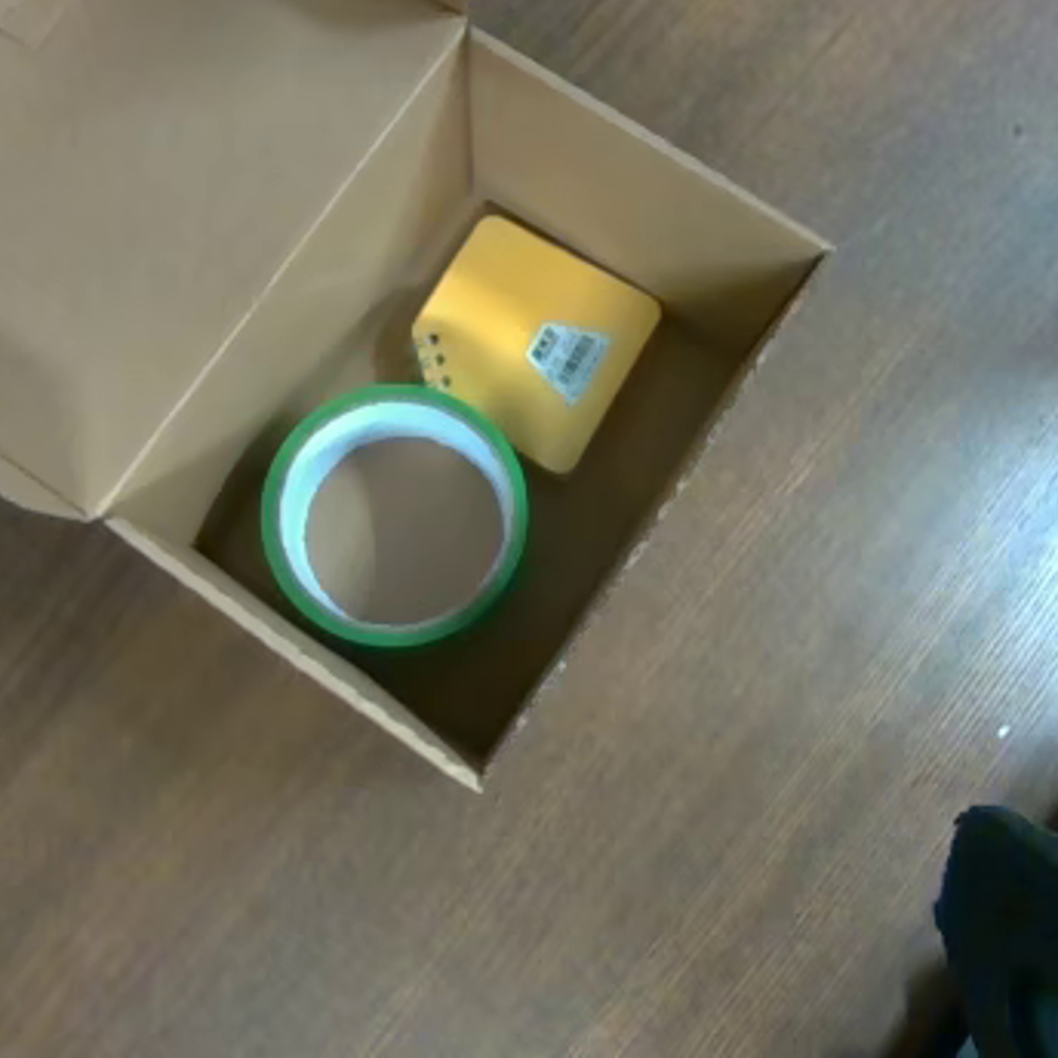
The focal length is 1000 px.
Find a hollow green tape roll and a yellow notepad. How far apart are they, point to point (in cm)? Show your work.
Hollow green tape roll: at (382, 413), depth ~ 34.8 cm
Yellow notepad: at (533, 330), depth ~ 38.0 cm
Offset in the image plane ~ 6.4 cm
Depth offset = 38.0 - 34.8 = 3.2 cm
Straight-line distance = sqrt(offset in the image plane**2 + depth offset**2) = sqrt(6.4**2 + 3.2**2) = 7.2 cm
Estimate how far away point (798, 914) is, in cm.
35.9
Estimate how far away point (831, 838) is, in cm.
36.4
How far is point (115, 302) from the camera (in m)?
0.294
